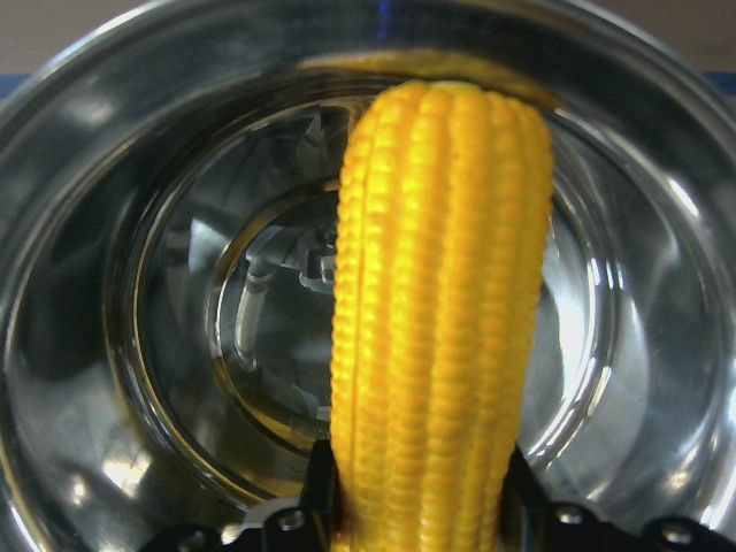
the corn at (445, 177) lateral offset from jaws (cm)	right 0.3
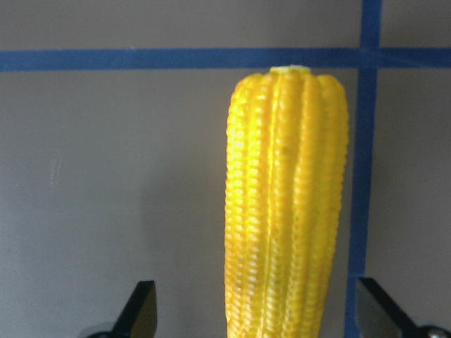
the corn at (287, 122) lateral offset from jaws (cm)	right 1.1
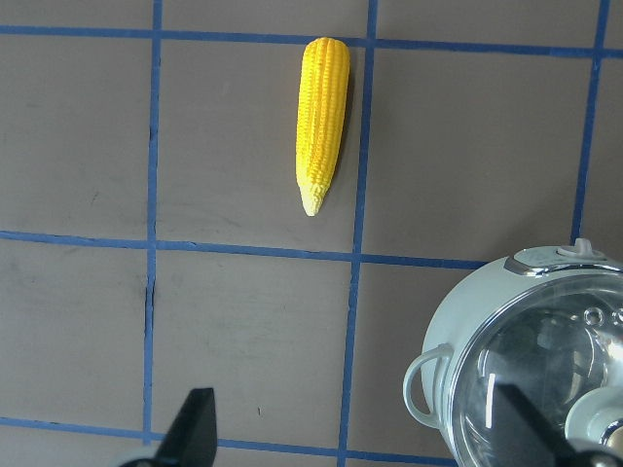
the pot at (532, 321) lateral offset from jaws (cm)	right 20.9
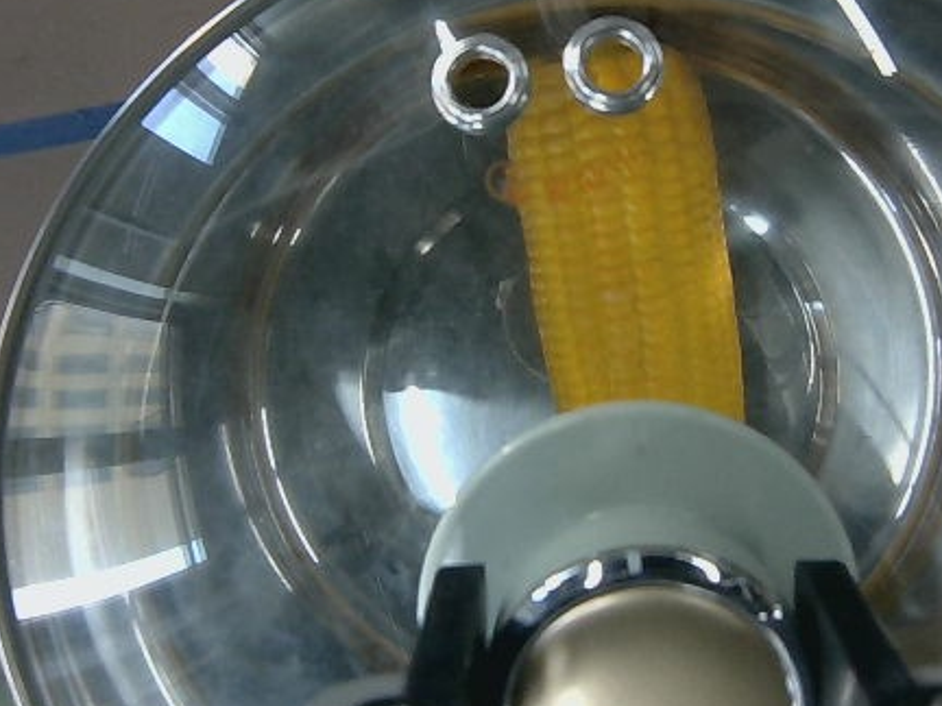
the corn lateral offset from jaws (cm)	left 0.1
